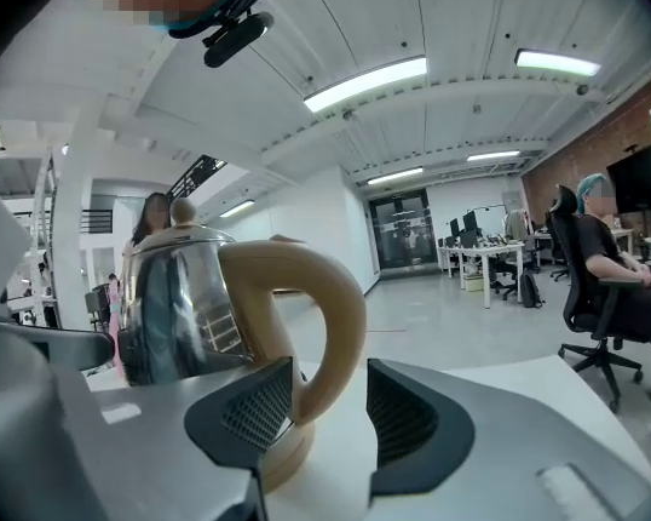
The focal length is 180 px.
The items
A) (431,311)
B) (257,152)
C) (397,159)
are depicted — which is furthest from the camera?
(397,159)

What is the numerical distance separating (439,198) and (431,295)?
9.913 feet

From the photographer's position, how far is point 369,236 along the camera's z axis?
495.5 cm

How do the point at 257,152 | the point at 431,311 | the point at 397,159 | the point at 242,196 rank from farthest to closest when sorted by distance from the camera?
the point at 242,196, the point at 397,159, the point at 257,152, the point at 431,311

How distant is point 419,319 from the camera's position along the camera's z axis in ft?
7.245

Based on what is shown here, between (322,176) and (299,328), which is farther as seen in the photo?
(322,176)

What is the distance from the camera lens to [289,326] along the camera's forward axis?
9.168ft

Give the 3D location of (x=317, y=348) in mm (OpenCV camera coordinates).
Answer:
(-96, 1012, 1982)

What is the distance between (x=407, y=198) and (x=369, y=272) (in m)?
2.398

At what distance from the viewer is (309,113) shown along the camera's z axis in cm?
215.1

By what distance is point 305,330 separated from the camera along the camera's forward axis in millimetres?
2551

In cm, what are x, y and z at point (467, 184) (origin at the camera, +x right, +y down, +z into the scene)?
(386.3, -213.8, 410.2)

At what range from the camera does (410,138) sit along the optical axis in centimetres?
295.1

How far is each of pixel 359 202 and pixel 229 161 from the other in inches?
122.75

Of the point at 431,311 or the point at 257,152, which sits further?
the point at 257,152

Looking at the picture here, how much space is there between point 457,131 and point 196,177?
612.1 centimetres

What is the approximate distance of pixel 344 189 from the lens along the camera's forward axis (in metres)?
3.682

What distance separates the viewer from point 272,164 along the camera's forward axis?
319.2cm

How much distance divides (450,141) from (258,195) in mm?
4629

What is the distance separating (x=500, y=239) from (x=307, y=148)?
11.043ft

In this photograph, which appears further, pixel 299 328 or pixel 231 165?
pixel 231 165

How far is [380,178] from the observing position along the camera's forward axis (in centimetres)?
365.9

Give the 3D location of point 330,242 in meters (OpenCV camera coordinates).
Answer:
(0.112, -0.369, 3.823)
